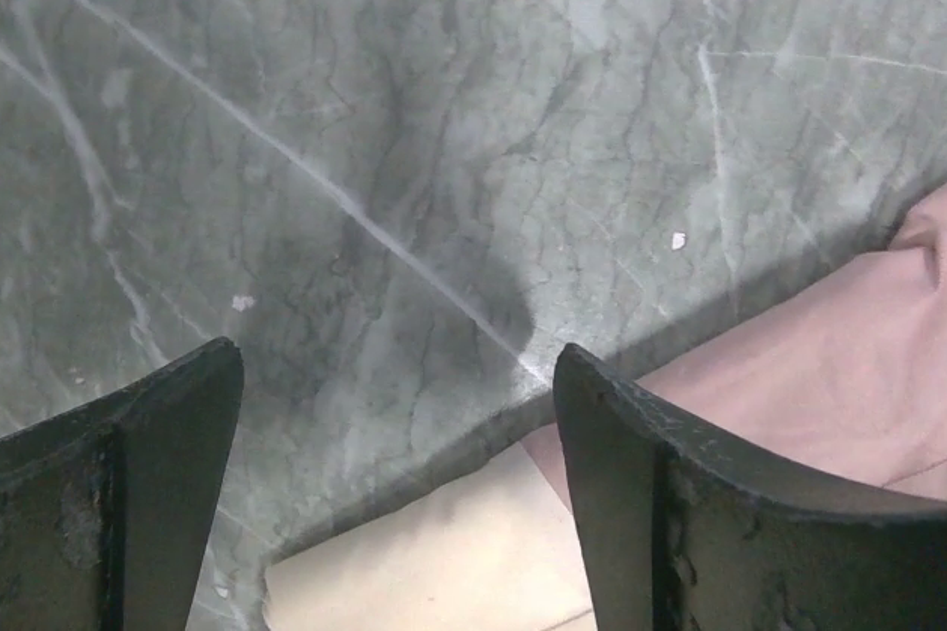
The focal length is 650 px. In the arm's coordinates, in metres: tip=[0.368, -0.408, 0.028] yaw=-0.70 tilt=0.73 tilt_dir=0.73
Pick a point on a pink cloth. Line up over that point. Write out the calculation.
Pink cloth: pixel (890, 378)
Where the gripper would land: (391, 337)
Gap right in the image ≈ 0.141 m
Gap up in the image ≈ -0.016 m
Image right, in the arm's axes = (cos(yaw), sin(yaw)) = (cos(-0.70), sin(-0.70)) = (0.765, -0.644)
Image up, in the arm's axes = (-sin(yaw), cos(yaw)) = (0.644, 0.765)
Move = gap right · image right + gap up · image up = 0.141 · (0.765, -0.644) + (-0.016) · (0.644, 0.765) = (0.098, -0.103) m
Target = tip + move = (0.368, -0.408) + (0.098, -0.103) = (0.466, -0.511) m
Distance to move = √(0.098² + (-0.103)²) = 0.142 m
Lined up already (within 0.02 m)? 0.142 ≥ 0.02, so no
